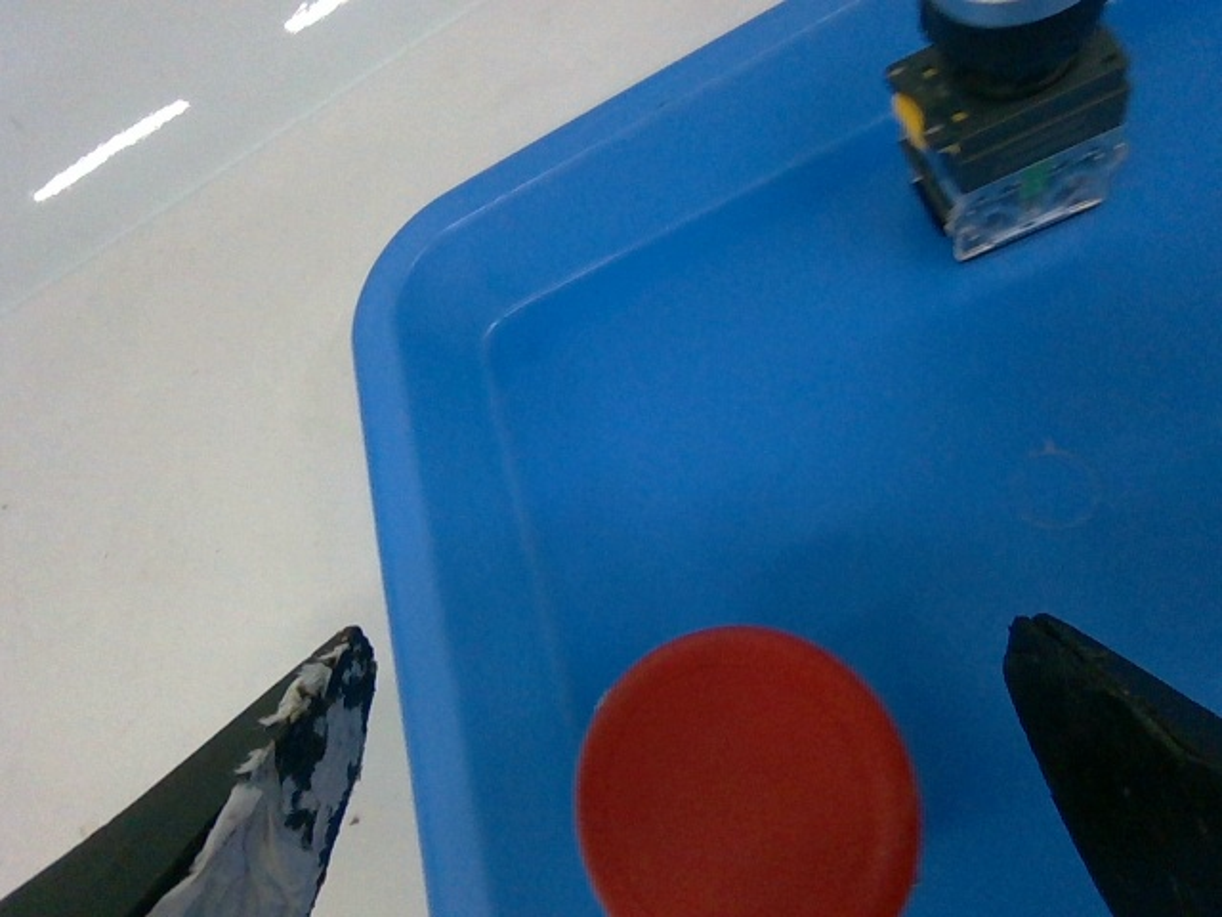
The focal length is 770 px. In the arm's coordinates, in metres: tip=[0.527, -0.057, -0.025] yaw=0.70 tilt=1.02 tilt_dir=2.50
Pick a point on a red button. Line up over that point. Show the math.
Red button: at (751, 772)
Where the gripper would land: (688, 651)
Offset right in the picture ≈ 0.010 m
Offset up in the picture ≈ -0.016 m
Picture right, in the arm's axes = (cos(yaw), sin(yaw)) = (cos(0.70), sin(0.70)) = (0.765, 0.644)
Picture up, in the arm's axes = (-sin(yaw), cos(yaw)) = (-0.644, 0.765)
Move = offset right × picture right + offset up × picture up = 0.010 × (0.765, 0.644) + (-0.016) × (-0.644, 0.765) = (0.018, -0.006) m
Target = tip + move = (0.527, -0.057) + (0.018, -0.006) = (0.545, -0.063) m
Distance to move = √(0.018² + (-0.006)²) = 0.019 m
Lined up already (within 0.02 m)? 0.019 < 0.02, so yes
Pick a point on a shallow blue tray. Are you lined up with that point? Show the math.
Shallow blue tray: at (390, 478)
Where the gripper would land: (688, 651)
Offset right in the picture ≈ -0.074 m
Offset up in the picture ≈ 0.052 m
Picture right, in the arm's axes = (cos(yaw), sin(yaw)) = (cos(0.70), sin(0.70)) = (0.765, 0.644)
Picture up, in the arm's axes = (-sin(yaw), cos(yaw)) = (-0.644, 0.765)
Move = offset right × picture right + offset up × picture up = -0.074 × (0.765, 0.644) + 0.052 × (-0.644, 0.765) = (-0.090, -0.008) m
Target = tip + move = (0.527, -0.057) + (-0.090, -0.008) = (0.437, -0.065) m
Distance to move = √((-0.090)² + (-0.008)²) = 0.090 m
Lined up (within 0.02 m)? 0.090 ≥ 0.02, so no
